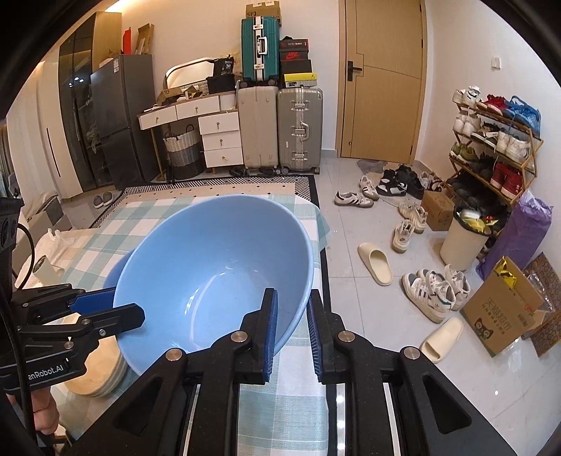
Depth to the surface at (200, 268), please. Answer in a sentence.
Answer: The estimated depth of the surface at (200, 268) from the camera is 7.8 inches.
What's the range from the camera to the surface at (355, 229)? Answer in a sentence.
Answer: Measured from the camera, the surface at (355, 229) is 46.9 inches away.
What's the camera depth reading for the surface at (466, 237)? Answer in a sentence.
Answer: From the viewpoint of this photo, the surface at (466, 237) is 30.7 inches away.
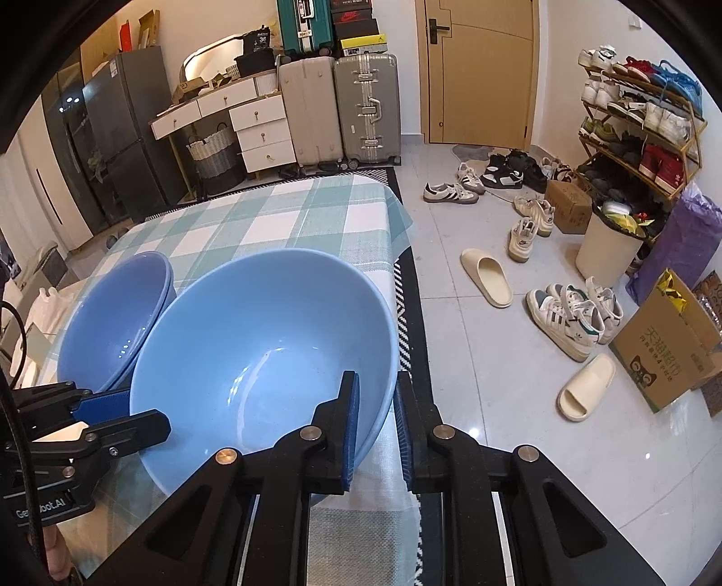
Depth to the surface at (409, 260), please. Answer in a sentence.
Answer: The estimated depth of the surface at (409, 260) from the camera is 37.6 inches.
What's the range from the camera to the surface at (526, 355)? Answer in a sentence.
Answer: Measured from the camera, the surface at (526, 355) is 27.1 inches away.
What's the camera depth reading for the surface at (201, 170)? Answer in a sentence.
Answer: From the viewpoint of this photo, the surface at (201, 170) is 56.8 inches away.
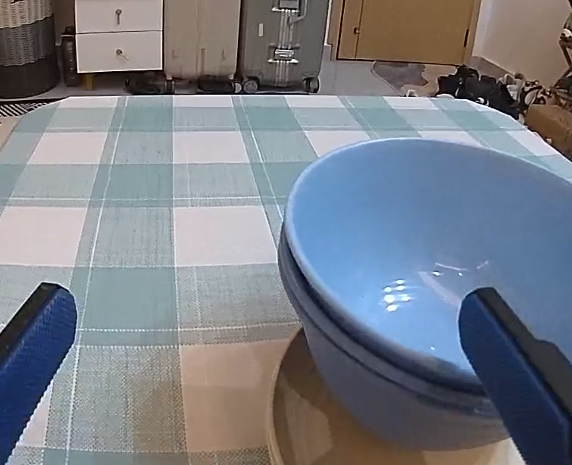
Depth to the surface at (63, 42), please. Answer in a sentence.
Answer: The estimated depth of the surface at (63, 42) from the camera is 62.9 inches.
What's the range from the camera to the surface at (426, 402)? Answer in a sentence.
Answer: Measured from the camera, the surface at (426, 402) is 5.1 inches away.
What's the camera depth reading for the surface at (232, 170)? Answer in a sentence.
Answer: From the viewpoint of this photo, the surface at (232, 170) is 17.4 inches away.
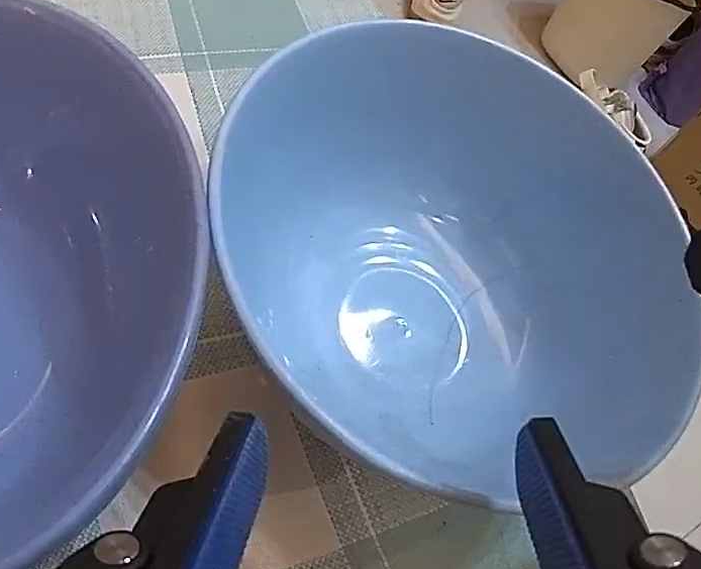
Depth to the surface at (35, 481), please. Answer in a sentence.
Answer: The estimated depth of the surface at (35, 481) from the camera is 6.1 inches.
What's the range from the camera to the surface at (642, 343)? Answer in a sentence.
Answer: Measured from the camera, the surface at (642, 343) is 7.8 inches away.
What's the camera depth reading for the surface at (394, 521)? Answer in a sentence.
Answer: From the viewpoint of this photo, the surface at (394, 521) is 8.4 inches away.
